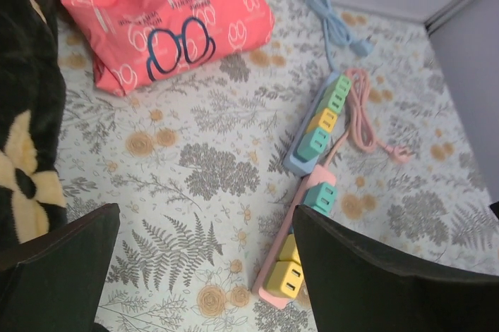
- Work out how far the yellow plug at pixel x=285, y=280 is from the camera's viewpoint. In cm, please. Use a full sentence.
- The distance from the camera to the yellow plug at pixel x=285, y=280 is 36.4cm.
- How far left/right must the TCP travel to sit in line with the yellow plug at pixel x=285, y=280 in cm? Use a full sentence.
- The sideways correction needed to align the end effector with the yellow plug at pixel x=285, y=280 is 9.1cm to the right.
